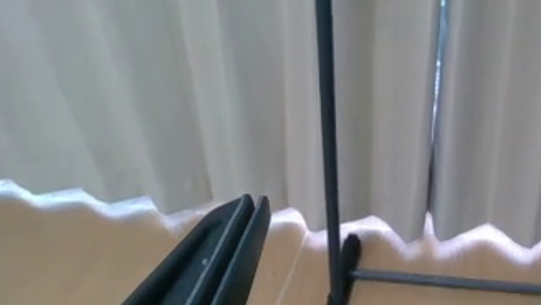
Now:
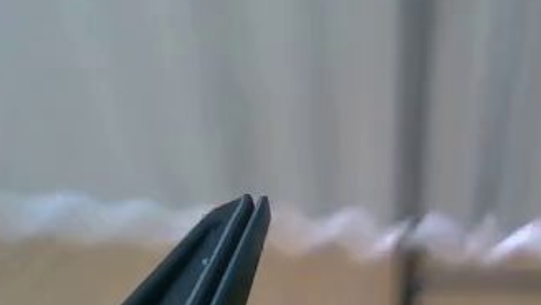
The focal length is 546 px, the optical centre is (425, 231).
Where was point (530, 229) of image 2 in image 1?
[477, 232]
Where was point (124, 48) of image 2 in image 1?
[45, 30]
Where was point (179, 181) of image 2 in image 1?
[115, 169]
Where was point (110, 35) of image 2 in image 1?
[28, 15]
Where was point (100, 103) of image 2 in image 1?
[27, 86]
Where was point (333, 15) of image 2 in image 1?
[258, 2]
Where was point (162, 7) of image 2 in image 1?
out of view
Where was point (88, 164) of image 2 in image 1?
[22, 148]
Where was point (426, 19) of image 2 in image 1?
[357, 8]
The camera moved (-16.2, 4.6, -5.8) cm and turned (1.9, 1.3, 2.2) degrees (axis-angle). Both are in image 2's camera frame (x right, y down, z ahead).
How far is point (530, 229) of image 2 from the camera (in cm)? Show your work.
Same point in image 1: (477, 232)
Lens distortion: small
Corrected for the turn = (477, 232) rotated by (-1.9, -1.3, -2.2) degrees = (465, 248)
Disparity in x = 465 - 530 = -65 px
Pixels from centre = 465 - 425 = 40 px
Depth = (focal length × move right - pixels from centre × move ahead) / disparity = (546 × (-16.2) - 40 × (-5.8)) / (-65) = (-8845.2 - (-232)) / (-65) = -8613.2 / (-65) = 132.5 cm
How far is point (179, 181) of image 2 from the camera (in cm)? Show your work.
Same point in image 1: (115, 169)
Lens distortion: small
Corrected for the turn = (115, 169) rotated by (-1.9, -1.3, -2.2) degrees = (97, 199)
Disparity in x = 97 - 179 = -82 px
Pixels from centre = 97 - 425 = -328 px
Depth = (focal length × move right - pixels from centre × move ahead) / disparity = (546 × (-16.2) - (-328) × (-5.8)) / (-82) = (-8845.2 - 1902.4) / (-82) = -10747.6 / (-82) = 131.1 cm
